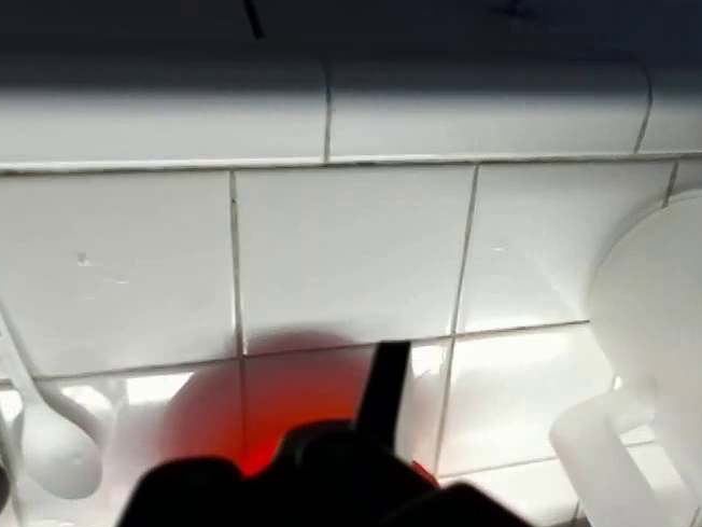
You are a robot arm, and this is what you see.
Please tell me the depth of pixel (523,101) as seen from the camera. 35.8 cm
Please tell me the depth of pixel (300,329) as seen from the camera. 40.4 cm
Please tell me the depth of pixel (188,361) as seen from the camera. 40.2 cm
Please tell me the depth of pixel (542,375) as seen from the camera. 45.7 cm
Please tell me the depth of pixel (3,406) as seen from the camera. 39.4 cm
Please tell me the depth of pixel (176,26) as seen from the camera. 40.2 cm
